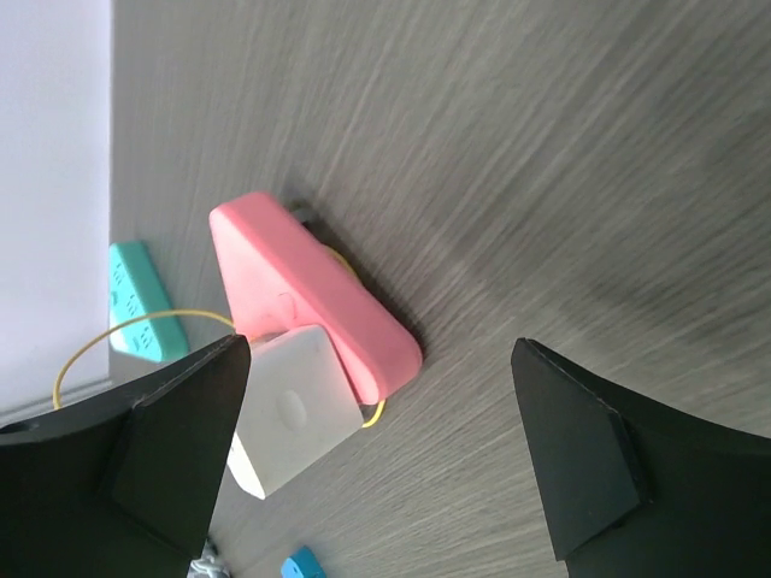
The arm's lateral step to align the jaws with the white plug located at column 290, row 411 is 3.7 centimeters to the left.
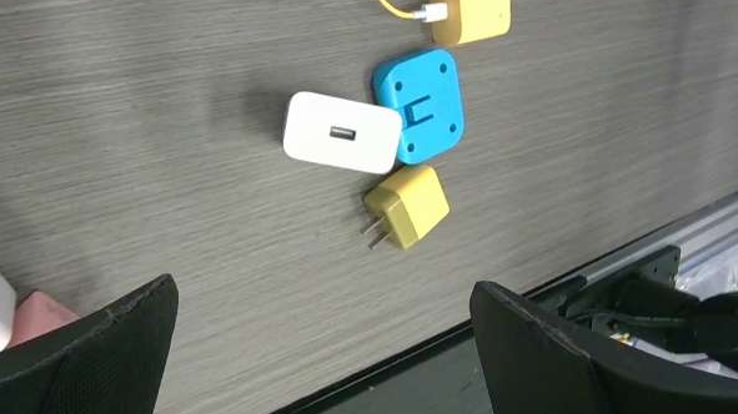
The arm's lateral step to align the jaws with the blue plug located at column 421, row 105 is 5.6 centimeters to the right.
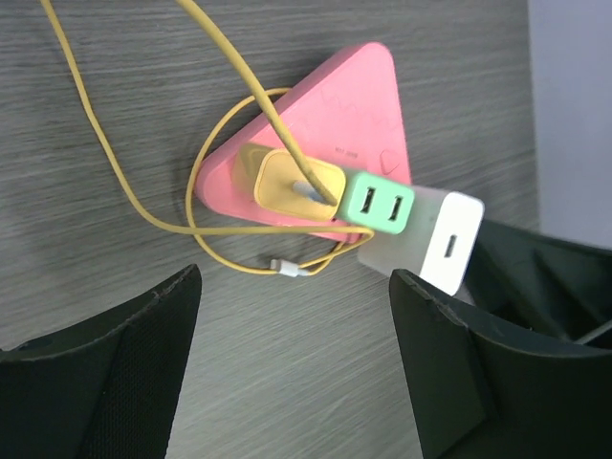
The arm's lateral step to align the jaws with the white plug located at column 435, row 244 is 6.8 centimeters to the right.
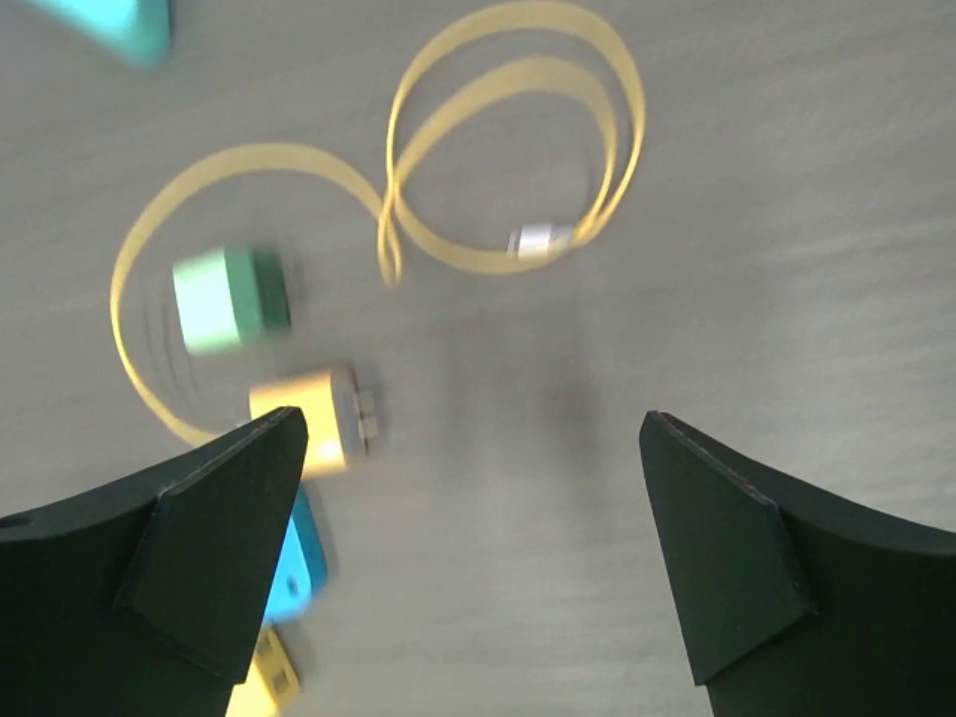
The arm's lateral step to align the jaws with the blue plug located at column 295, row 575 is 8.6 centimeters to the left.
